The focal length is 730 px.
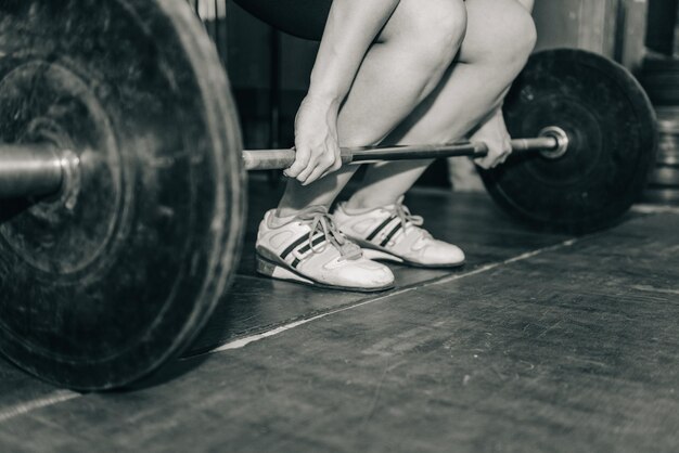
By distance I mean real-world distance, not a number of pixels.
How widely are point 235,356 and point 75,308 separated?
0.80ft

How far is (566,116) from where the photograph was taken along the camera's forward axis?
1.97 m

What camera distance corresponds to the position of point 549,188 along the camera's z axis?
2.03 m

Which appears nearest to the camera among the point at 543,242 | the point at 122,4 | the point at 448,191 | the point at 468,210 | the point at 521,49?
the point at 122,4

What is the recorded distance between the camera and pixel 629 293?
135 cm

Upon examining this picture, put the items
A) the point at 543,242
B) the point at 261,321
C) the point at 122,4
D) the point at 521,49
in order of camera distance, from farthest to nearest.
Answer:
1. the point at 543,242
2. the point at 521,49
3. the point at 261,321
4. the point at 122,4

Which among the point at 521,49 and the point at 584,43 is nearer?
the point at 521,49

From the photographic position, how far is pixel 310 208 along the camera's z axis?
1.41m

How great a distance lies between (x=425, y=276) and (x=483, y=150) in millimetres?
378

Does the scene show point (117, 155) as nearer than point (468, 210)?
Yes

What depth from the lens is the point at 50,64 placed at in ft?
2.54

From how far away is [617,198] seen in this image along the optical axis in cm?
193

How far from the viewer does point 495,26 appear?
1.55m

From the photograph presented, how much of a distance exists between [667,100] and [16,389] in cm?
285

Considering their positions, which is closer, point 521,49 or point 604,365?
point 604,365

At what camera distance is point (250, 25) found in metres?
4.04

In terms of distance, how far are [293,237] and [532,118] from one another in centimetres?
94

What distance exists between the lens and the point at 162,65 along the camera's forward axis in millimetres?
687

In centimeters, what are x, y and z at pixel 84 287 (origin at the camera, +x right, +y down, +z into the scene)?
(-27, 6, 76)

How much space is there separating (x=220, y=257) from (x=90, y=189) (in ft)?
0.58

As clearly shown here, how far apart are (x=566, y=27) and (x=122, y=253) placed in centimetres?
262

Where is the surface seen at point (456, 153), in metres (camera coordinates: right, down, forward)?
(0.24, -0.15, 1.52)

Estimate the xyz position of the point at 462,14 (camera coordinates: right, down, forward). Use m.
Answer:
(0.22, -0.38, 1.32)
